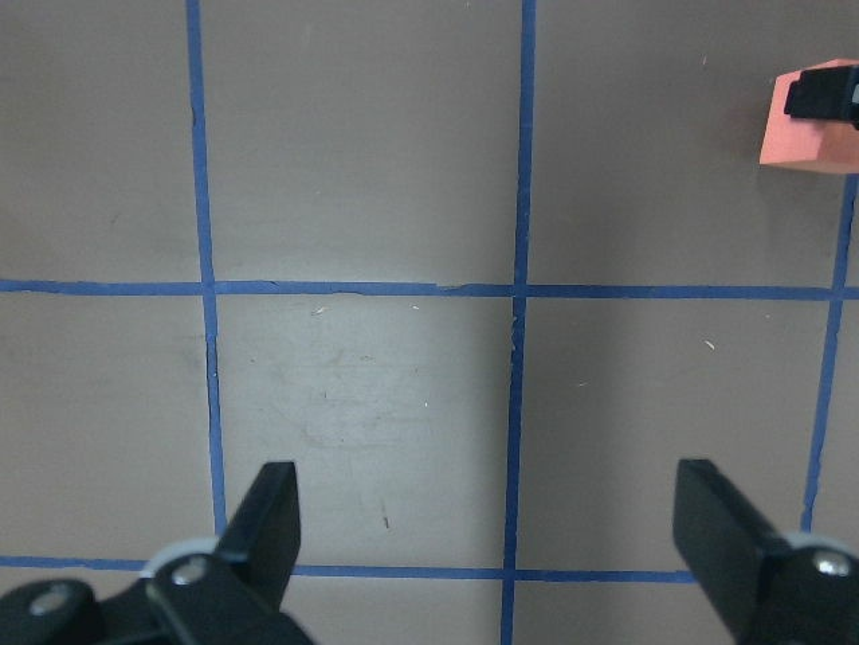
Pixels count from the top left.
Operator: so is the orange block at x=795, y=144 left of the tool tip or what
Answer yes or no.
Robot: no
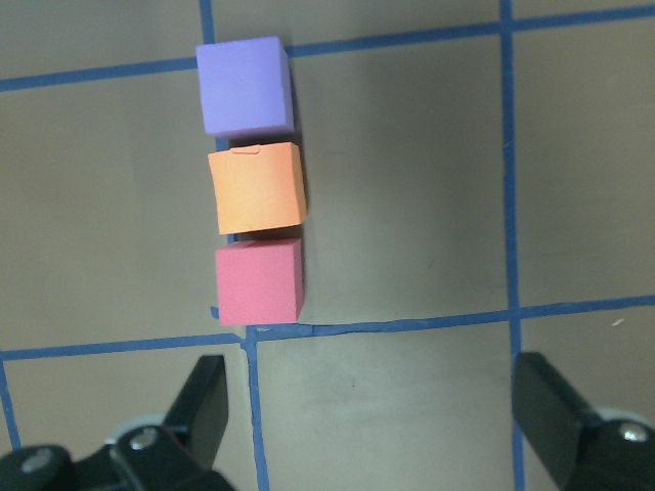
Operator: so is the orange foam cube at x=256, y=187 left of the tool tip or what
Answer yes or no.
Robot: yes
